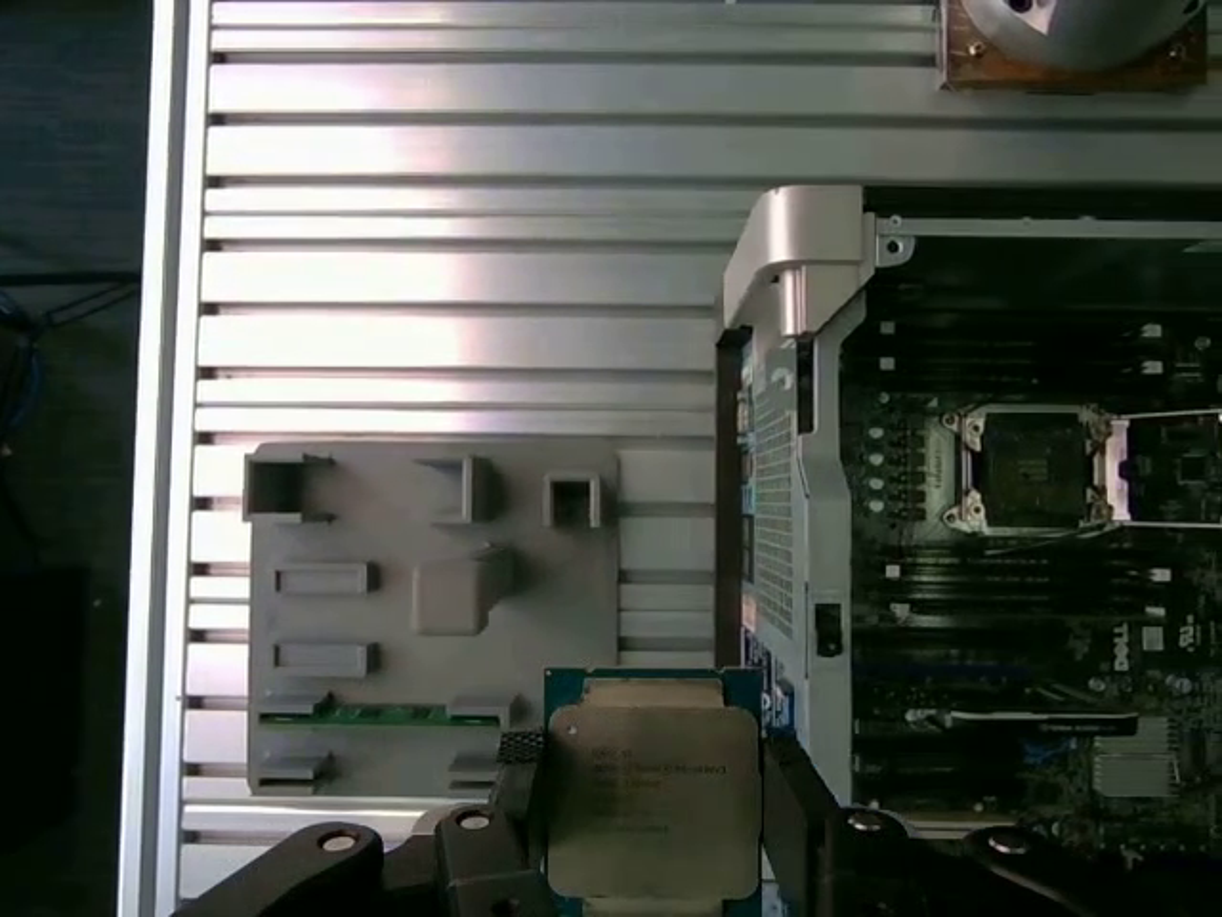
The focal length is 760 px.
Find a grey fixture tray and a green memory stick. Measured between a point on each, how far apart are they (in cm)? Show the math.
Grey fixture tray: at (430, 612), depth ≈ 30.6 cm
Green memory stick: at (384, 717), depth ≈ 42.5 cm
Difference in the image plane ≈ 9.8 cm
Depth difference = 42.5 - 30.6 = 11.9 cm
Total distance = √(difference in the image plane² + depth difference²) = √(9.8² + 11.9²) = 15.4 cm
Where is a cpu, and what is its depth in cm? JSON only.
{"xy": [650, 791], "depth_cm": 15.1}
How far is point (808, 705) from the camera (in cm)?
27.9
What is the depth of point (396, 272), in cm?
46.2
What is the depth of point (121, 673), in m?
1.277
